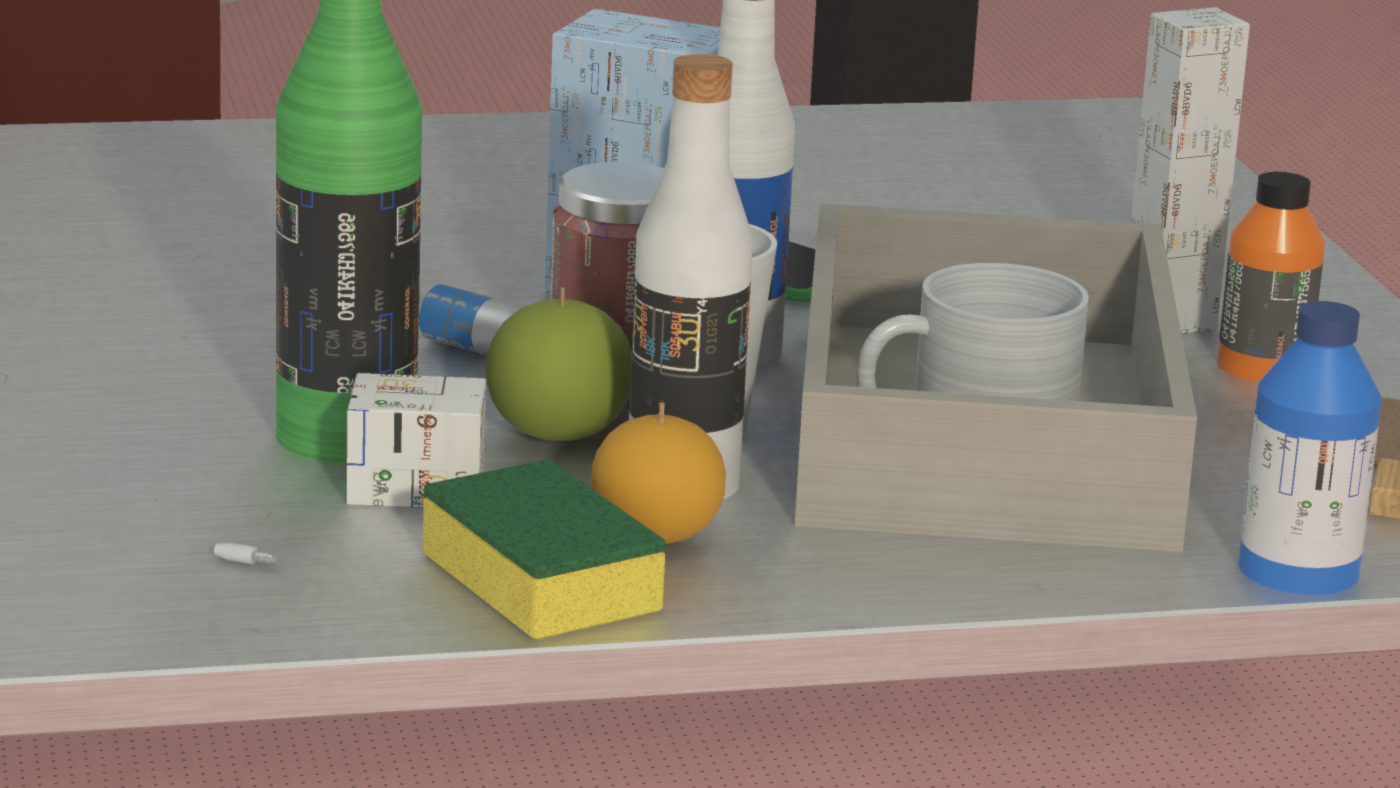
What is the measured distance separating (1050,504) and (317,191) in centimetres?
41.0

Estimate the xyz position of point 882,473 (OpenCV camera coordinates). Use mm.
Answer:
(94, 41, 1805)

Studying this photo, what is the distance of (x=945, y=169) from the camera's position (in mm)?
2381

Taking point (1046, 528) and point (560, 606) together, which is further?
point (1046, 528)

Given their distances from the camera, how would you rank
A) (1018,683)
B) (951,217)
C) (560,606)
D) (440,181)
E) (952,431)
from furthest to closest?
(1018,683) > (440,181) > (951,217) > (952,431) > (560,606)

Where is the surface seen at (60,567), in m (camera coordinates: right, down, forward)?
(-0.315, 0.085, 1.732)

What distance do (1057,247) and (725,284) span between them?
327 millimetres

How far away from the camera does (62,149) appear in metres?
2.335

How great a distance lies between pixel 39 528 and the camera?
1773 mm

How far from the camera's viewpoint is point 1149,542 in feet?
5.938

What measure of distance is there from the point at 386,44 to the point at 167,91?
1.504 meters

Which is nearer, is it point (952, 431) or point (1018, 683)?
point (952, 431)

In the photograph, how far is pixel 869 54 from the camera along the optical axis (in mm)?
3403

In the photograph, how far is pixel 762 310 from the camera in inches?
74.73

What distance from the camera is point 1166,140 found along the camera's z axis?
205.8 cm

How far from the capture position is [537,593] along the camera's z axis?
1669mm

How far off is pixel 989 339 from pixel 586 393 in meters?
0.215
